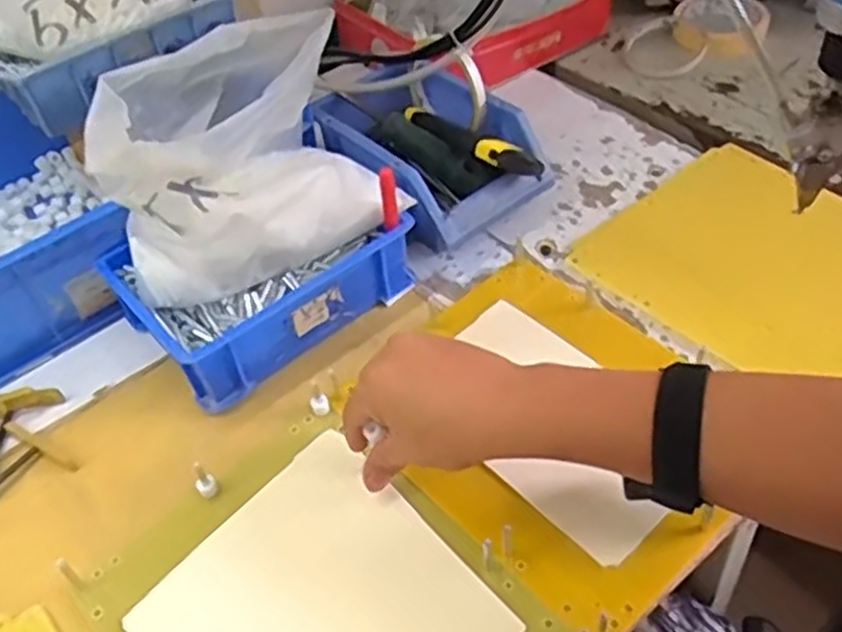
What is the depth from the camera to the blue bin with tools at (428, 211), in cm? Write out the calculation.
Edges: (333, 94), (435, 252)
Physical size across the line of sight: about 15.8 cm
Size in pixels = sqrt((435 - 333)^2 + (252 - 94)^2) = 188 px
Focal length: about 810 px
Distance from the camera = focal length * physical size / size in pixels = 810 * 15.8 / 188 = 68.1 cm
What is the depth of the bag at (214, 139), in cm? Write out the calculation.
Edges: (83, 131), (330, 27)
Physical size across the line of sight: about 18.9 cm
Size in pixels = sqrt((330 - 83)^2 + (131 - 27)^2) = 268 px
Distance from the camera = focal length * physical size / size in pixels = 810 * 18.9 / 268 = 57.1 cm
